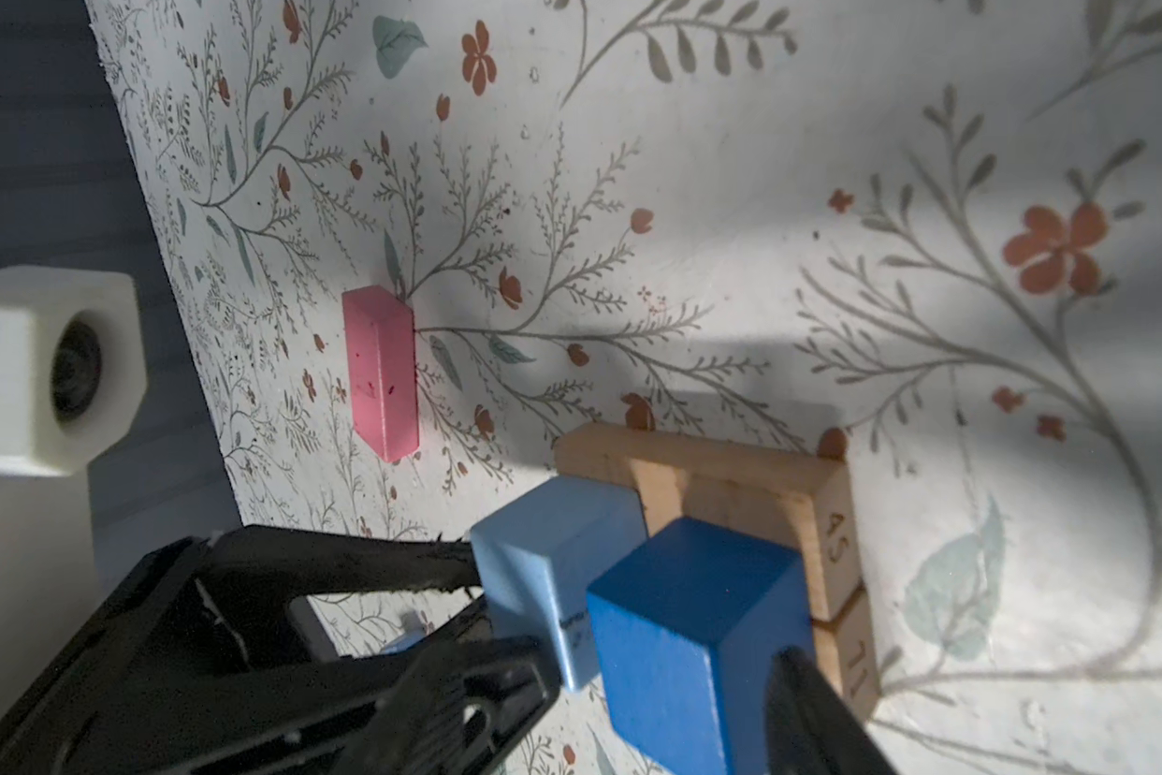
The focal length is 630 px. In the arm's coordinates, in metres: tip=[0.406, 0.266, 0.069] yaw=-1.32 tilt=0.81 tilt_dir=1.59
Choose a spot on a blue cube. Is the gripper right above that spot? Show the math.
Blue cube: pixel (700, 606)
Where the gripper would land: (681, 620)
Offset right in the image ~ 0.001 m
Offset up in the image ~ 0.000 m
Image right, in the arm's axes = (cos(yaw), sin(yaw)) = (cos(-1.32), sin(-1.32)) = (0.248, -0.969)
Image up, in the arm's axes = (-sin(yaw), cos(yaw)) = (0.969, 0.248)
Move = offset right * image right + offset up * image up = 0.001 * (0.248, -0.969) + 0.000 * (0.969, 0.248) = (0.000, -0.001) m
New position = tip + move = (0.406, 0.266) + (0.000, -0.001) = (0.406, 0.265) m
Length of the move = sqrt(0.000**2 + (-0.001)**2) = 0.001 m
Lined up (within 0.02 m)? 0.001 < 0.02, so yes
